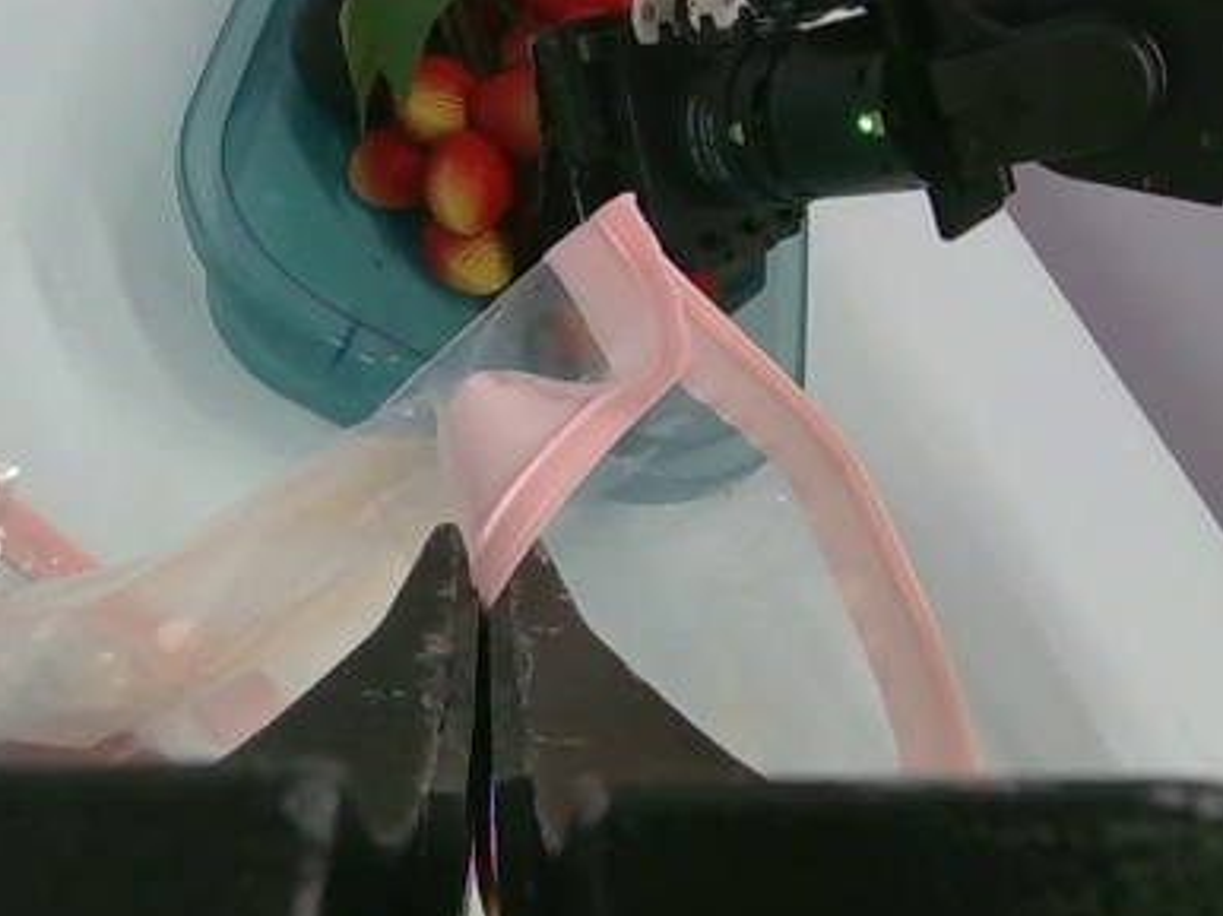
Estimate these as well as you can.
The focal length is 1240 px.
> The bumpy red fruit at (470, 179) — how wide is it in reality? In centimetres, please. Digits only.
3.7
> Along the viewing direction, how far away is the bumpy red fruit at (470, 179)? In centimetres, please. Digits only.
48.7
